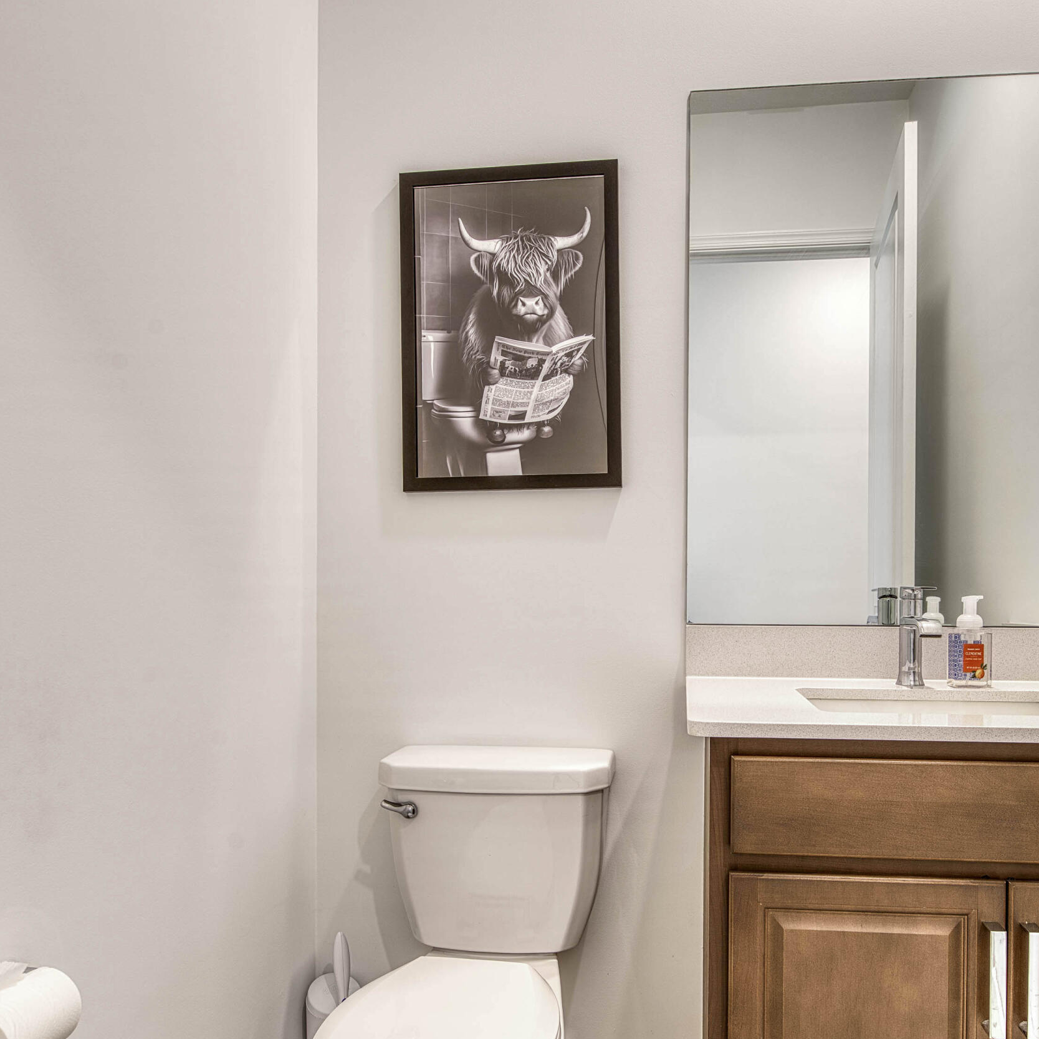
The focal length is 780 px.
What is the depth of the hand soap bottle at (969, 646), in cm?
138.8
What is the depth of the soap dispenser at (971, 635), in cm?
138.8
